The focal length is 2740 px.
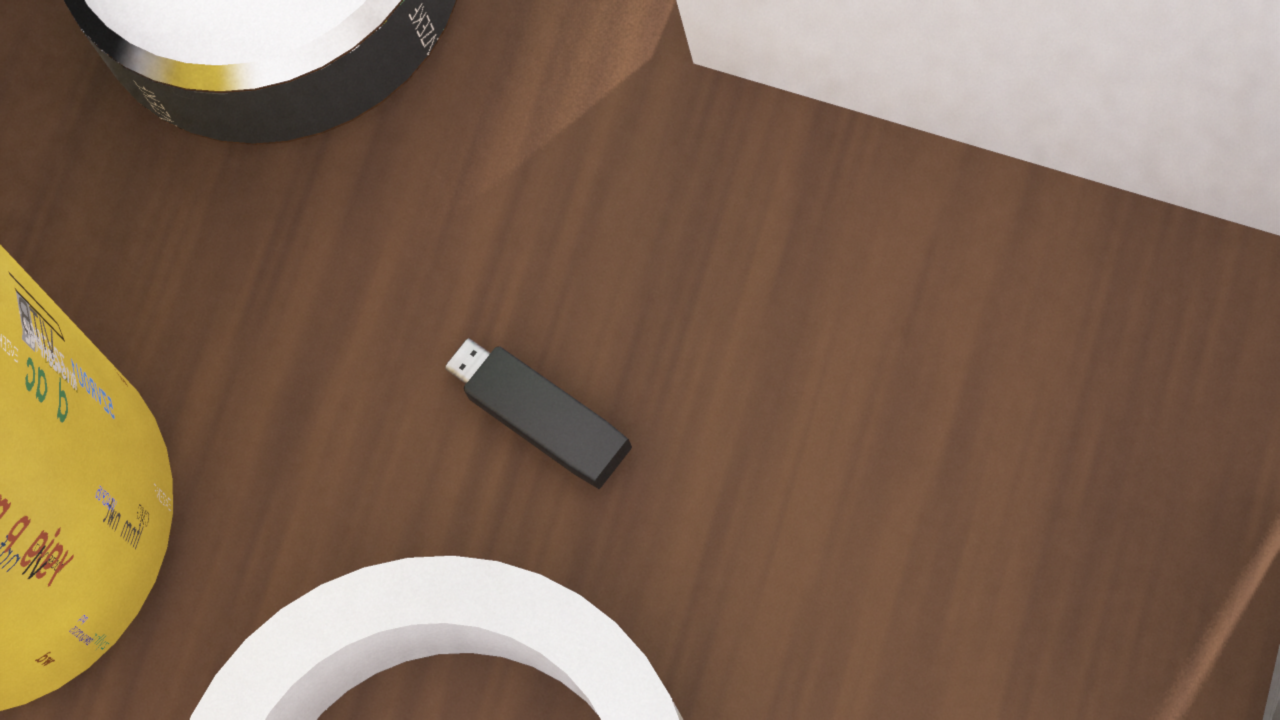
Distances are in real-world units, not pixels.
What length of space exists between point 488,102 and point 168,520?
0.114 meters

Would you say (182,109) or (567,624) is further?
(182,109)

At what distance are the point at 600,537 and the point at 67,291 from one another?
0.131m

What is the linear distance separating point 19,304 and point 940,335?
187 millimetres

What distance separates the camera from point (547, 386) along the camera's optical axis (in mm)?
561

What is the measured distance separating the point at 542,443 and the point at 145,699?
0.096 meters

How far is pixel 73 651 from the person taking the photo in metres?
0.545

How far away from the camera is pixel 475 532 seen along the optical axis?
560mm

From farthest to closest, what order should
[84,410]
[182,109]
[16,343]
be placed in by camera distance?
1. [182,109]
2. [84,410]
3. [16,343]

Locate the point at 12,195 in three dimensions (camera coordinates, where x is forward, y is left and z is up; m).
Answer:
(0.602, 0.138, 0.036)

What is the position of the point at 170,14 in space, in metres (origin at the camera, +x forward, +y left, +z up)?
(0.571, 0.098, 0.072)

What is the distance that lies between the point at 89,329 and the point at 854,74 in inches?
6.78

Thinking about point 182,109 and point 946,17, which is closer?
point 946,17

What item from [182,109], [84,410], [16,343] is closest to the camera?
[16,343]

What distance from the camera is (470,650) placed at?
0.549 meters

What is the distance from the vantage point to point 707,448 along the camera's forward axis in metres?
0.559

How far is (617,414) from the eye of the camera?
1.852 ft

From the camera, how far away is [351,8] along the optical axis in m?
0.566

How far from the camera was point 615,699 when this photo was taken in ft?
1.704

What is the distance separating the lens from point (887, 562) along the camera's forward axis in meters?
0.546

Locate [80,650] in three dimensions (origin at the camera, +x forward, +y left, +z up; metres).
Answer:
(0.547, 0.112, -0.058)

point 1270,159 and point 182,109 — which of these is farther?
point 182,109

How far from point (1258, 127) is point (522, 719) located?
184 mm
